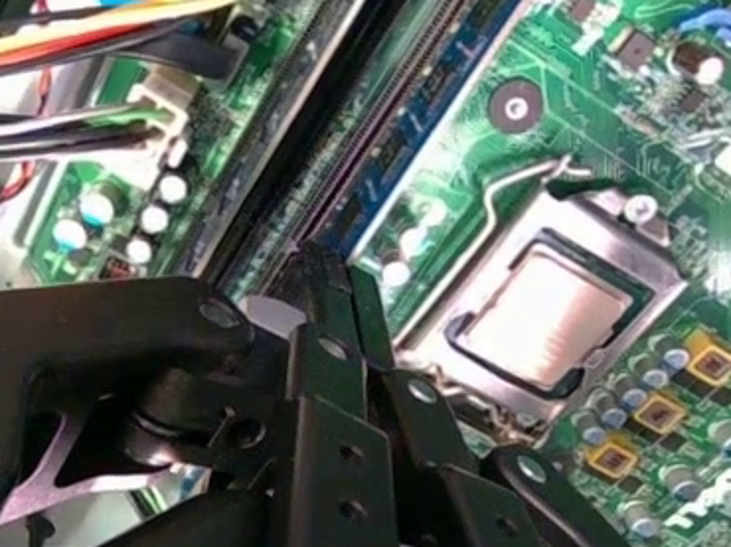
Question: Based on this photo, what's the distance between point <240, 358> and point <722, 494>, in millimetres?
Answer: ~181 mm

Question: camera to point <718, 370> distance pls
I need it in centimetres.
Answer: ~21.5 cm

